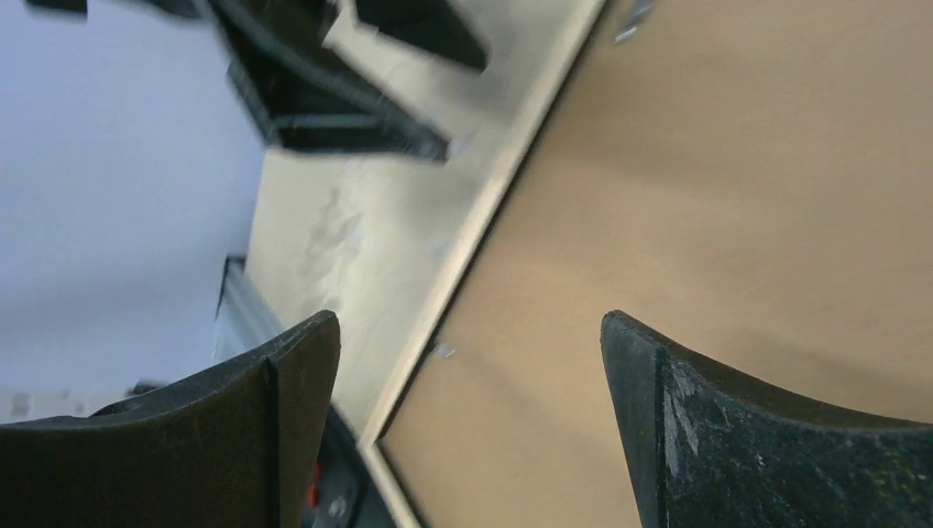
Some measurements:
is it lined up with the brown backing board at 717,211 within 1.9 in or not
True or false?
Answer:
False.
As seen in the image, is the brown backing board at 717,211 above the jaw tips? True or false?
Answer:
True.
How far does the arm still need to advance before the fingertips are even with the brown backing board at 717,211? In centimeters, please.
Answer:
5.3 cm.
